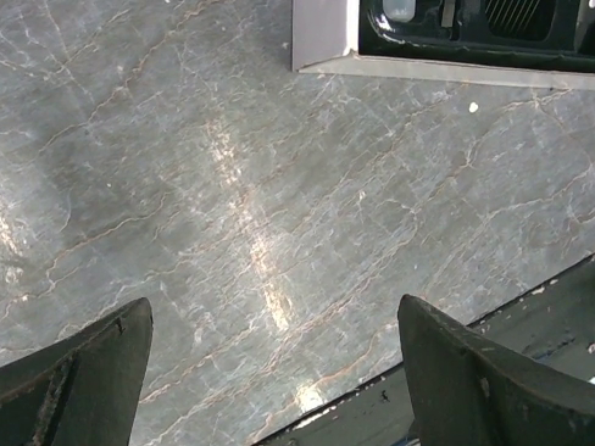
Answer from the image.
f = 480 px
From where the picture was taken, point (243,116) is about 25.5 centimetres away.
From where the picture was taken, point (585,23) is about 28.4 centimetres away.
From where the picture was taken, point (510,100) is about 33.0 centimetres away.
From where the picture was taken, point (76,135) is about 22.3 centimetres away.
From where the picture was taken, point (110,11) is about 22.0 centimetres away.
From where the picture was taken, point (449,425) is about 10.5 centimetres away.
